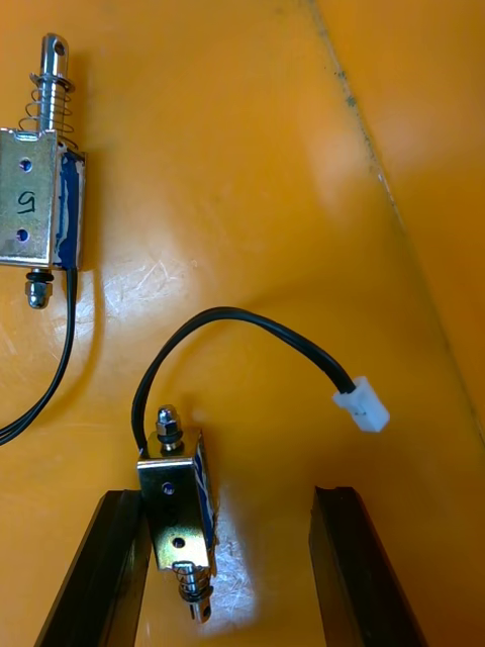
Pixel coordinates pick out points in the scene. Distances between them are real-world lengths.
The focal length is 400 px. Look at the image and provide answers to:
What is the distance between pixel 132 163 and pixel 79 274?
0.032 meters

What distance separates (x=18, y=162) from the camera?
0.280ft

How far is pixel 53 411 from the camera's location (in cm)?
10.9

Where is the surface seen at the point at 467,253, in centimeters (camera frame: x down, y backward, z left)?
(-1.5, -9.8, -5.8)

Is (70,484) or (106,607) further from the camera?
(70,484)

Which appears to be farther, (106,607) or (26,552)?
(26,552)

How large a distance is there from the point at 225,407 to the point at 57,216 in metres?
0.062

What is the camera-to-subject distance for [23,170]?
3.37 inches

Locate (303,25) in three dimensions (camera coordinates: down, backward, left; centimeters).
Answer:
(-6.9, -9.4, -1.7)

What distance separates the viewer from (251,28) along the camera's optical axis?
9.4 centimetres

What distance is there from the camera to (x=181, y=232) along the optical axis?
0.101m

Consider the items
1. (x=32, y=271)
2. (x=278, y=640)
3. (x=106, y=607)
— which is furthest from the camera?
(x=278, y=640)

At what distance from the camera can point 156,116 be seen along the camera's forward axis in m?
0.098

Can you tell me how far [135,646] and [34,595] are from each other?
34 mm

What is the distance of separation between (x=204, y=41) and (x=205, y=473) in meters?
0.106

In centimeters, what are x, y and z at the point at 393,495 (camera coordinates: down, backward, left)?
(4.9, -10.7, -4.4)

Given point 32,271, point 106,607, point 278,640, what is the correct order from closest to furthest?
point 106,607
point 32,271
point 278,640

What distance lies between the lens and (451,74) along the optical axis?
9.3 centimetres

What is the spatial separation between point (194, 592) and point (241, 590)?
0.018 m

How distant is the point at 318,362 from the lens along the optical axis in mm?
66

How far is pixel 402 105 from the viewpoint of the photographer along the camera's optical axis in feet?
0.311

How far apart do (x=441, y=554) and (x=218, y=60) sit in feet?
0.466
